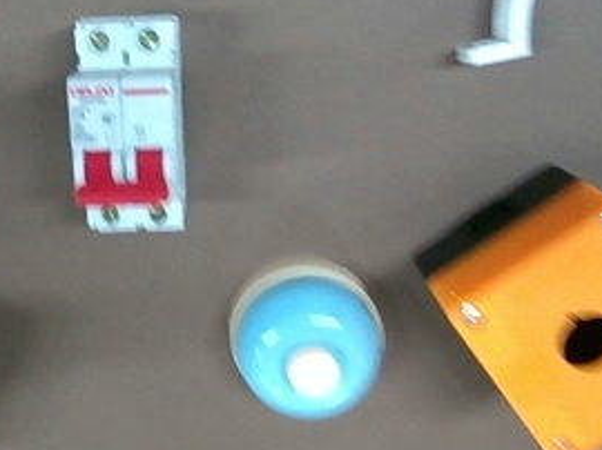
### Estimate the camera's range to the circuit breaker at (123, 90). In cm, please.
It's roughly 28.6cm from the lens.

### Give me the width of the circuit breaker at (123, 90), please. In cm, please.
Somewhere near 3.7cm.

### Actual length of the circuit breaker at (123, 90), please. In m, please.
Maybe 0.077m.

